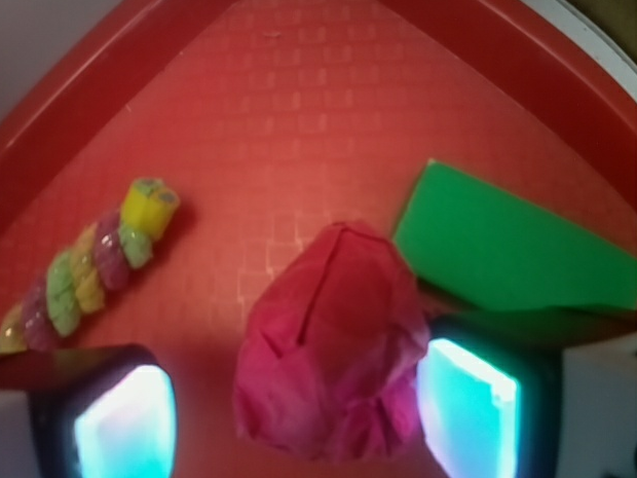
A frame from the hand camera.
please estimate depth for the surface at (x=319, y=192)
Answer: That's 0.101 m.
please estimate depth for the surface at (x=182, y=358)
Answer: That's 0.094 m.
please estimate depth for the surface at (x=257, y=134)
Answer: That's 0.106 m.
please estimate depth for the surface at (x=456, y=67)
Answer: That's 0.107 m.
please estimate depth for the surface at (x=475, y=226)
Answer: That's 0.084 m.
please estimate depth for the surface at (x=455, y=126)
Answer: That's 0.104 m.
0.25 m — is the surface at (x=247, y=237) closer than that to the camera?
Answer: Yes
